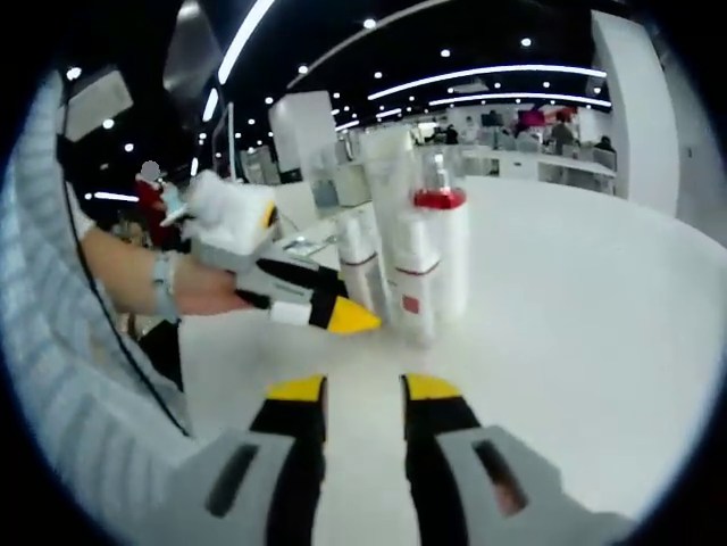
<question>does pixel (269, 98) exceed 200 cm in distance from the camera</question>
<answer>Yes.</answer>
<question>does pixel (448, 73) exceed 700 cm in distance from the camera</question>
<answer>No.</answer>
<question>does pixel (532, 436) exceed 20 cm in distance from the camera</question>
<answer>No.</answer>
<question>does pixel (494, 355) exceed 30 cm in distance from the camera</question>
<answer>No.</answer>
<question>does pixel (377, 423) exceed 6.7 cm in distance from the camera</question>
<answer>Yes.</answer>
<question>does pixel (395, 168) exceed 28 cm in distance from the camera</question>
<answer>No.</answer>
